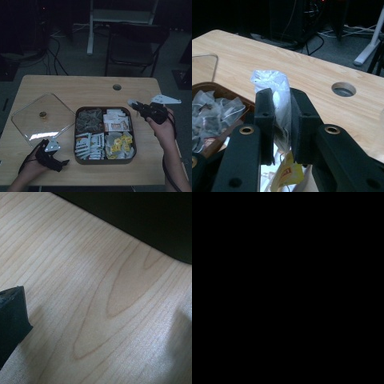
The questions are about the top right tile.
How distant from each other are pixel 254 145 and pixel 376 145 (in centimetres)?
23.5

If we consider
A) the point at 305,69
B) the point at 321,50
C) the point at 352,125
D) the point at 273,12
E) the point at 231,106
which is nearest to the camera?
the point at 231,106

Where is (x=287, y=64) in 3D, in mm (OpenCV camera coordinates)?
(-3, -84, 468)

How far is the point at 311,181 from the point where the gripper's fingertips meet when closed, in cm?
18.2

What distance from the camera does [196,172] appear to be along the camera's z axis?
49 millimetres

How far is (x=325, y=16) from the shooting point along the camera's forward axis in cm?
195.0

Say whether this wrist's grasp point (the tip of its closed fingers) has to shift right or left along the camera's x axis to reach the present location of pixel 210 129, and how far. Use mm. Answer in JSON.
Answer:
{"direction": "left", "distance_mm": 113}

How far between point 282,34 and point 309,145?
162.2cm

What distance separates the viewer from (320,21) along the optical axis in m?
1.907

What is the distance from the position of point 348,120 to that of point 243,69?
28.0cm

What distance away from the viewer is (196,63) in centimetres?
48.2

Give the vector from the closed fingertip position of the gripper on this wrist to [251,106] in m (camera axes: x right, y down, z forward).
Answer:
(-0.051, 0.008, 0.164)

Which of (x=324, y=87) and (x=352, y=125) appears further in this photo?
(x=324, y=87)

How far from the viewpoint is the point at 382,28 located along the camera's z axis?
1769mm

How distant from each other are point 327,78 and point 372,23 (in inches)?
71.12

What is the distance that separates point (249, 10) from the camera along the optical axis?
147.9cm

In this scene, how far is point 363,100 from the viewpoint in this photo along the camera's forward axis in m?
0.369

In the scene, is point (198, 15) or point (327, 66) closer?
point (327, 66)

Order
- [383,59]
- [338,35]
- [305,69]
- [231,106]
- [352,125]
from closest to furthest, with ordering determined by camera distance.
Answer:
[231,106] < [352,125] < [305,69] < [383,59] < [338,35]

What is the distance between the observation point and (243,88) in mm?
398

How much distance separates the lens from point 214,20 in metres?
1.247

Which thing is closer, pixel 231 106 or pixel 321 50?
pixel 231 106

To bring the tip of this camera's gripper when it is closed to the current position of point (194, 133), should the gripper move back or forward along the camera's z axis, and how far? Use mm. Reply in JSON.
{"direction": "forward", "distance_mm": 139}

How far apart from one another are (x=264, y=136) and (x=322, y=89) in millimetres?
330

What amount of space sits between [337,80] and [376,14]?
1788 mm

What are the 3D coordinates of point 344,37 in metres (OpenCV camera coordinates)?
(0.570, -0.606, 1.892)

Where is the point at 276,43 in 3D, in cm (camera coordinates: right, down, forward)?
(-11.4, -49.7, 165.0)
